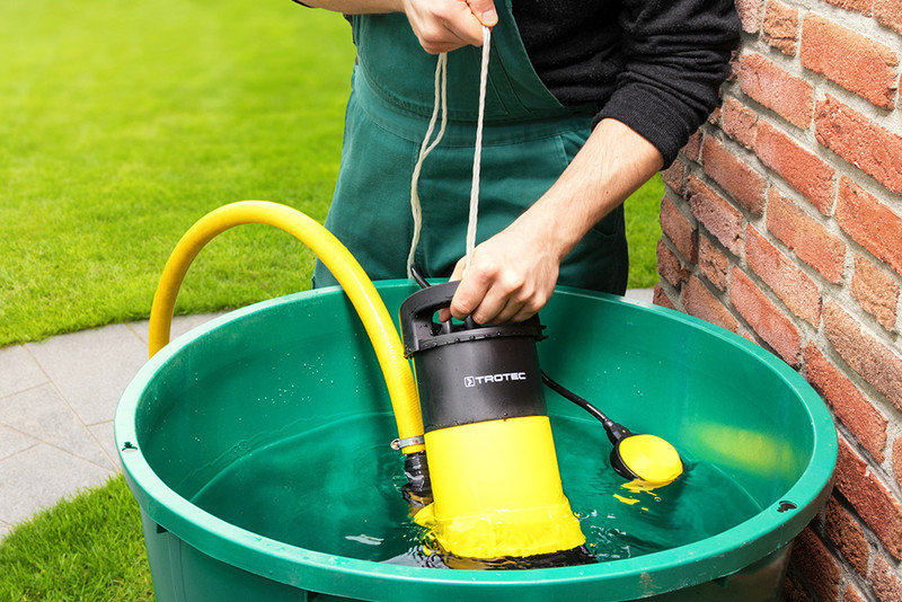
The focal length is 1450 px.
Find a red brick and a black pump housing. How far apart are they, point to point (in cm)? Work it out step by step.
Red brick: pixel (847, 401), depth ≈ 153.5 cm
Black pump housing: pixel (470, 363), depth ≈ 148.6 cm
Gap across the image ≈ 40.3 cm
Depth gap = 153.5 - 148.6 = 4.9 cm
Total distance = √(gap across the image² + depth gap²) = √(40.3² + 4.9²) = 40.6 cm
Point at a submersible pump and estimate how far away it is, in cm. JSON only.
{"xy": [486, 442], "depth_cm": 148.0}
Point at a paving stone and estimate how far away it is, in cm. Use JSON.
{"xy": [91, 368], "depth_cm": 244.4}
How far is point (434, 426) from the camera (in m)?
1.506
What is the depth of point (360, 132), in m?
1.855
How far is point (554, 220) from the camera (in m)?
1.541
